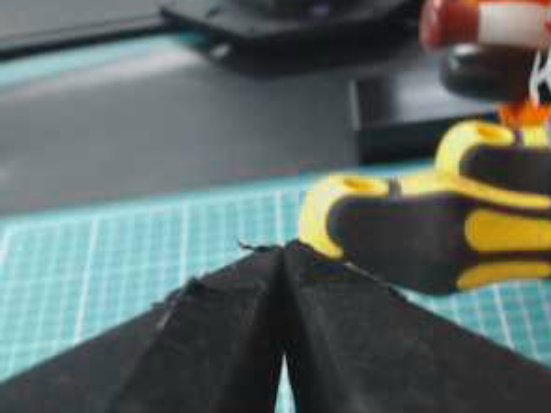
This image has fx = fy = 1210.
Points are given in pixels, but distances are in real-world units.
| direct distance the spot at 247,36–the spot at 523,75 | 0.370 m |
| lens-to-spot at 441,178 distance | 0.304 m |
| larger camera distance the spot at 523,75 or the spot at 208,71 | the spot at 208,71 |
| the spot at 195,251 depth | 0.599 m |
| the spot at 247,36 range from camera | 0.726 m |
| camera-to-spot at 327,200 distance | 0.295 m |
